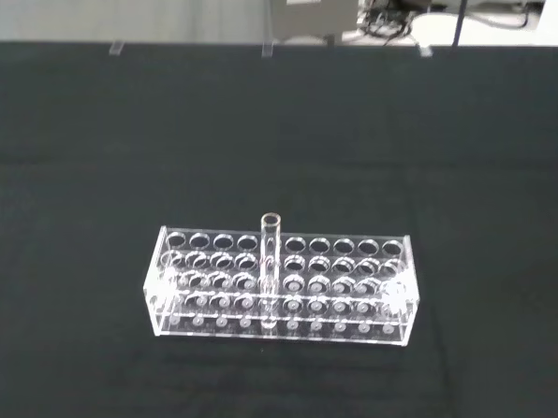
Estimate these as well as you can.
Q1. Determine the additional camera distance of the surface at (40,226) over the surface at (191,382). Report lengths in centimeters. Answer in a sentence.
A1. The surface at (40,226) is 14.4 centimetres farther back.

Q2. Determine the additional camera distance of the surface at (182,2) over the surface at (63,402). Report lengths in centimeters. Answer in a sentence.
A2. The surface at (182,2) is 136.3 centimetres farther back.

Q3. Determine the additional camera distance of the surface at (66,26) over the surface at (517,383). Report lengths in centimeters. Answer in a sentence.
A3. The surface at (66,26) is 129.7 centimetres farther back.

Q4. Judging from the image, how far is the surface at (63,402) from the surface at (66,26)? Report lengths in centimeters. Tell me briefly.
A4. approx 158.9 centimetres

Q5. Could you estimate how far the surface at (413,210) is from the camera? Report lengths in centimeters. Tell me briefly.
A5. Somewhere near 70.1 centimetres.

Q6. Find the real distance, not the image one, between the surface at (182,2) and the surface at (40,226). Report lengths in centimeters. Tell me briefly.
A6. Somewhere around 139.3 centimetres.

